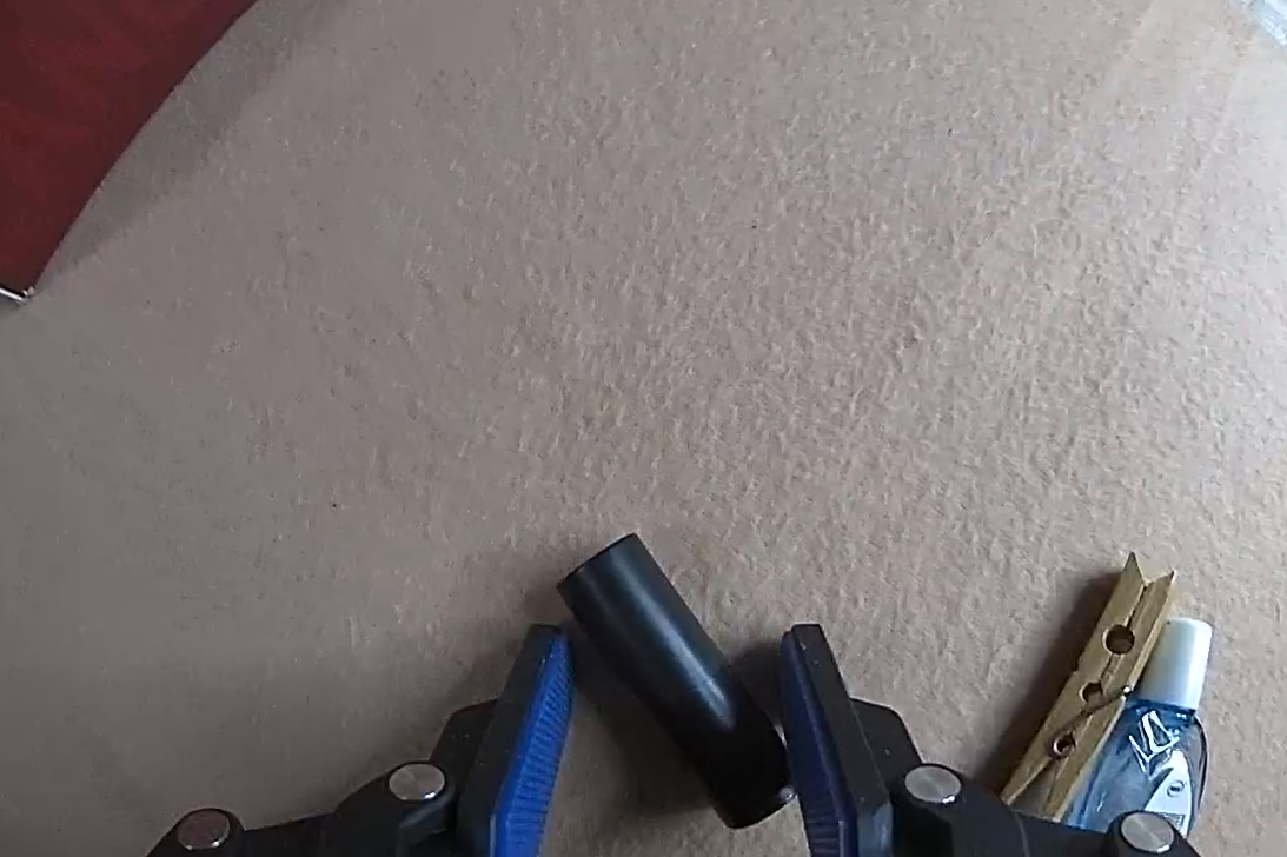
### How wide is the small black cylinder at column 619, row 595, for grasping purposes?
1.5cm

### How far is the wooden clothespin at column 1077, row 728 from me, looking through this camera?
11.1cm

